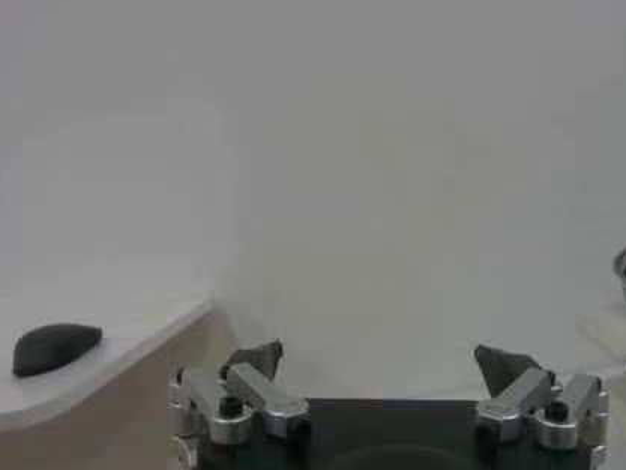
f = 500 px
Work out how far point column 614, row 164 is from the camera's viewpoint. A rough figure will do.
62 centimetres.

how far away is point column 323, row 56 from the camera in this shot
A rough figure will do.
66 centimetres.

What is the true 3D distance from point column 556, row 194 to point column 323, row 56? A rough figure will do.
36 centimetres.

Give the depth of point column 383, row 379 relative to the camera. A rough figure will do.
73 centimetres.

Give me the depth of point column 116, row 314. A rough figure will do.
74 centimetres.

